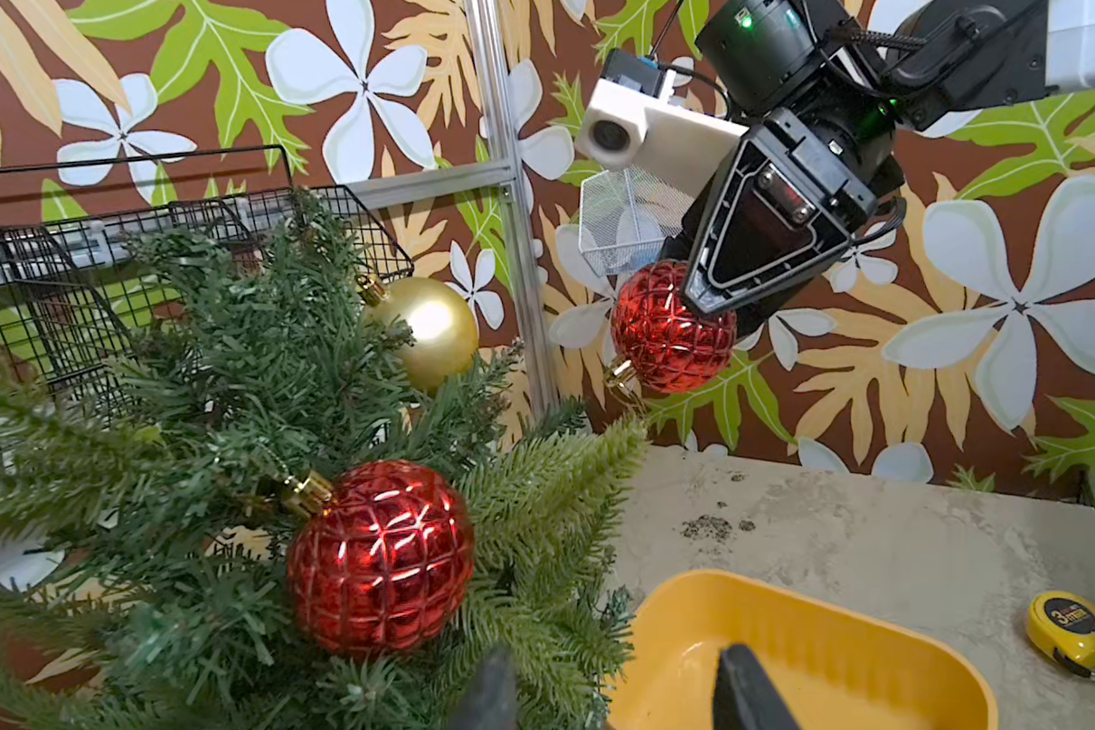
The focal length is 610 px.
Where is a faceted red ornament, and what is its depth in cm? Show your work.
Location: (382, 556)
Endpoints: (316, 512), (452, 614)
Apparent span = √((452 - 316)² + (614 - 512)²) = 170 px
True span ≈ 4.9 cm
Depth = focal length · true span / apparent span = 610 · 4.9 / 170 = 17.6 cm
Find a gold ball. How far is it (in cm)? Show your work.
Location: (424, 304)
Endpoints: (400, 280), (456, 373)
Apparent span = √((456 - 400)² + (373 - 280)²) = 109 px
True span ≈ 4.8 cm
Depth = focal length · true span / apparent span = 610 · 4.8 / 109 = 26.9 cm
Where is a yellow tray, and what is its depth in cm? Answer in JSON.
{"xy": [876, 688], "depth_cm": 45.2}
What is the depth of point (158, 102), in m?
0.520
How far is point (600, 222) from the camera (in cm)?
78.0
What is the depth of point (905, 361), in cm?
73.8
